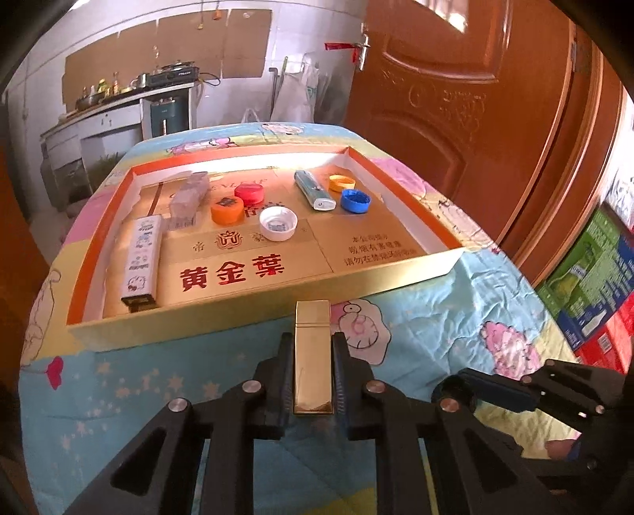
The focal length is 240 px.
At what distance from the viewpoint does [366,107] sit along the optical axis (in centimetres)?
78.7

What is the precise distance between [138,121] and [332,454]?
175.9cm

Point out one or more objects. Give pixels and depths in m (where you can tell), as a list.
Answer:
- shallow gold tray (245, 312): 0.133 m
- white patterned box (142, 260): 0.142 m
- teal tube (314, 189): 0.231 m
- wooden door (455, 87)
- gold box (312, 356): 0.111 m
- orange cap (226, 209): 0.188 m

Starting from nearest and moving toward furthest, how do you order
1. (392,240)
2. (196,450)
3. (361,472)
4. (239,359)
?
1. (196,450)
2. (361,472)
3. (239,359)
4. (392,240)

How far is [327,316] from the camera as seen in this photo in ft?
0.411

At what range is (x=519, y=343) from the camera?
0.526ft

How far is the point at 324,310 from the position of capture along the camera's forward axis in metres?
0.128

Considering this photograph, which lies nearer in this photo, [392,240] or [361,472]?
[361,472]

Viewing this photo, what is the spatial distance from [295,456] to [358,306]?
0.104 m

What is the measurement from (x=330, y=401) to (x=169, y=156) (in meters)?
0.424

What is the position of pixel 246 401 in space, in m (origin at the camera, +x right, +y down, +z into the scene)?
(-0.023, 0.041, 0.071)

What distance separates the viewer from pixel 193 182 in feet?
0.693

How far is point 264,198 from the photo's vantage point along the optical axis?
9.20 inches

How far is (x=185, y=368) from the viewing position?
0.117 m

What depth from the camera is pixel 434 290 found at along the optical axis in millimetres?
186

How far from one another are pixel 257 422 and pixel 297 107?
1.482m

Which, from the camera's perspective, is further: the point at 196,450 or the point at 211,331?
the point at 211,331

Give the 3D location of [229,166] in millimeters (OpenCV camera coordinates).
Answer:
(-108, -139, 273)
